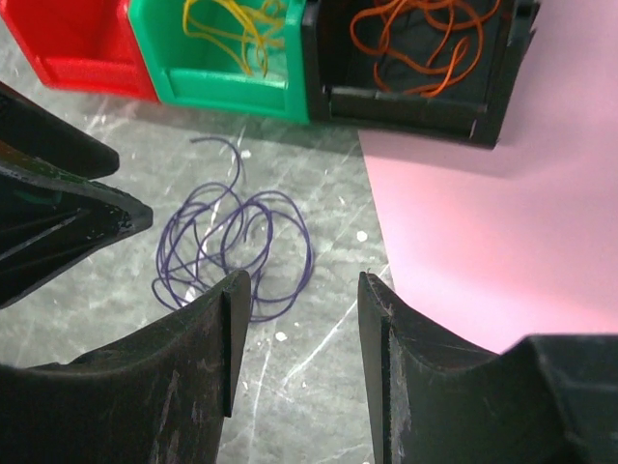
Q: Measure how far the spot at (258, 159) and the spot at (339, 226) are from each other. Give it in m.
A: 0.084
Q: Of the spot at (545, 265) and the spot at (236, 119), which lies nearer to the camera?
A: spot at (545, 265)
Q: Does the camera see the spot at (231, 356) at a greater distance than the spot at (339, 226)?
A: no
